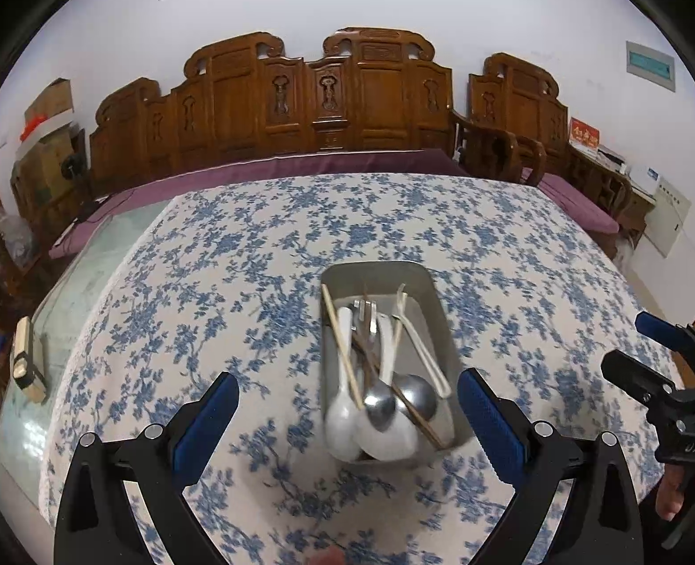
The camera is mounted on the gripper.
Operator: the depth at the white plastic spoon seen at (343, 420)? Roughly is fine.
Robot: Depth: 21 cm.
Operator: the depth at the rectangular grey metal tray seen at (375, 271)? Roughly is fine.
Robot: Depth: 31 cm.
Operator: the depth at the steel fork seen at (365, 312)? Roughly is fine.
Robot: Depth: 31 cm.
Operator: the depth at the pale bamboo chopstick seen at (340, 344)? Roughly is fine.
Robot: Depth: 25 cm.
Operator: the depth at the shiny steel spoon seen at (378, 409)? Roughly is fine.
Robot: Depth: 22 cm.
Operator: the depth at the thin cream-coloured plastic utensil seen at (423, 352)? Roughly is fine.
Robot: Depth: 27 cm.
